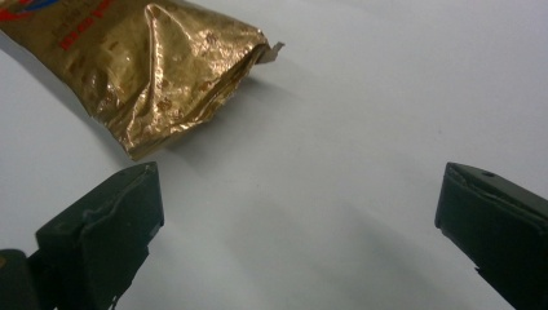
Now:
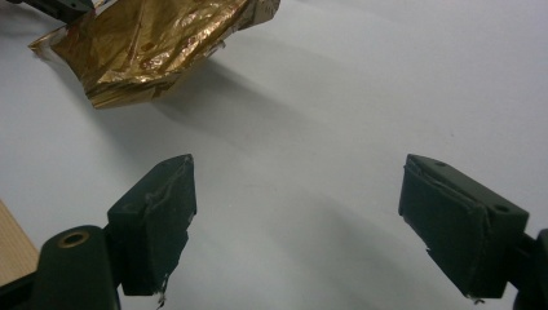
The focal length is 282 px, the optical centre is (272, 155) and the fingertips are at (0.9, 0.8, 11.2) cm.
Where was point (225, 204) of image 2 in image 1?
[200, 203]
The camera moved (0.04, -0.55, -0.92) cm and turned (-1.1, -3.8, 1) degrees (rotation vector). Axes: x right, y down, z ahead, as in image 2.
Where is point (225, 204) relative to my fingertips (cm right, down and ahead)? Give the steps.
In image 1: (200, 203)
Lens distortion: small
With the camera's turn undone = (200, 203) rotated by (1.1, 3.8, -1) degrees = (221, 198)
Shift in y = 198 - 204 = -6 px, too small to triangulate
Depth by eye ≈ 14.2 cm
Right of the camera = (x - centre x) · depth / focal length = (225 - 272) · 14.2 / 282 = -2.4 cm
Down from the camera = (y - centre y) · depth / focal length = (204 - 155) · 14.2 / 282 = 2.5 cm
From the fingertips = (right, down, depth) - fingertips = (-2.4, 2.5, 14.2) - (0.9, 0.8, 11.2) = (-3.3, 1.7, 3.0) cm
If I closed now, would that point be between the fingertips? no
